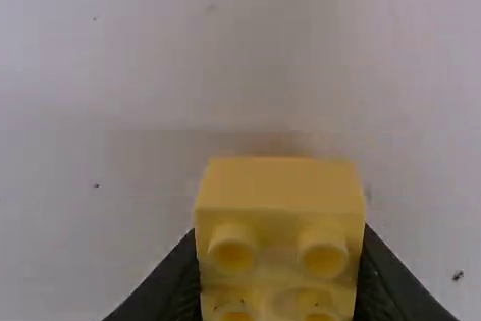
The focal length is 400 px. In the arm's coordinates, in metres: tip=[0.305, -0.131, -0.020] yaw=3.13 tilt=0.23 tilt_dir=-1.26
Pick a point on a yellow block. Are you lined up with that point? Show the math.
Yellow block: at (278, 200)
Going straight down, the gripper lands at: (278, 246)
Offset right in the image ≈ 0.001 m
Offset up in the image ≈ 0.019 m
Image right, in the arm's axes = (cos(yaw), sin(yaw)) = (cos(3.13), sin(3.13)) = (-1.000, 0.012)
Image up, in the arm's axes = (-sin(yaw), cos(yaw)) = (-0.012, -1.000)
Move = offset right · image right + offset up · image up = 0.001 · (-1.000, 0.012) + 0.019 · (-0.012, -1.000) = (-0.001, -0.019) m
New position = tip + move = (0.305, -0.131) + (-0.001, -0.019) = (0.304, -0.150) m
Length of the move = √((-0.001)² + (-0.019)²) = 0.019 m
Lined up (within 0.02 m)? 0.019 < 0.02, so yes
